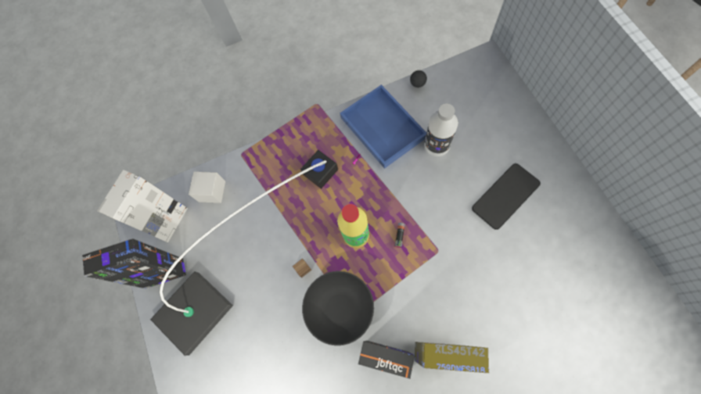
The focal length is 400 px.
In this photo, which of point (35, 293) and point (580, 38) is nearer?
point (580, 38)

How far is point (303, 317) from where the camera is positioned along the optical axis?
758 millimetres

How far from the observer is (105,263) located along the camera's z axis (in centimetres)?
67.3

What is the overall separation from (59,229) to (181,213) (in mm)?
1300

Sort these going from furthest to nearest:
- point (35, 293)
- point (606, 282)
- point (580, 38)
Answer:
point (35, 293) → point (606, 282) → point (580, 38)

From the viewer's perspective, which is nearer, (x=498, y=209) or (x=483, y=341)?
(x=483, y=341)

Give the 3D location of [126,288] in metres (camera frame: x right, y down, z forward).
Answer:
(-0.931, 0.382, 1.678)

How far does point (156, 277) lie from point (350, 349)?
1.326 ft

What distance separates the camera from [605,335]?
74.9 cm

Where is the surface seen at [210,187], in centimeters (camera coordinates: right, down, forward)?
(-29.4, -2.1, 85.2)

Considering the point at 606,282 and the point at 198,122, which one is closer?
the point at 606,282

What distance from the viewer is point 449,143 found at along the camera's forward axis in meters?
0.846

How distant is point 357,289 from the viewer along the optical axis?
31.24 inches

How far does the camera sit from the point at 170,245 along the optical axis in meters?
0.871

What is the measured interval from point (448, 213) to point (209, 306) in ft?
1.706

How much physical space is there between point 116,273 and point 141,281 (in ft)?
0.291

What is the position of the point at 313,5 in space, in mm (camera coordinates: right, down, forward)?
(-193, -997, 2098)

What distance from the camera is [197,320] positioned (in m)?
0.789

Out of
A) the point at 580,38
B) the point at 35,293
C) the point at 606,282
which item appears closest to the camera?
the point at 580,38

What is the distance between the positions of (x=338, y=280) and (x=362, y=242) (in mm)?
88

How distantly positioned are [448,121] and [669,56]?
172.8 cm

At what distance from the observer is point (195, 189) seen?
2.797ft

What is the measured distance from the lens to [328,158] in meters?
0.867
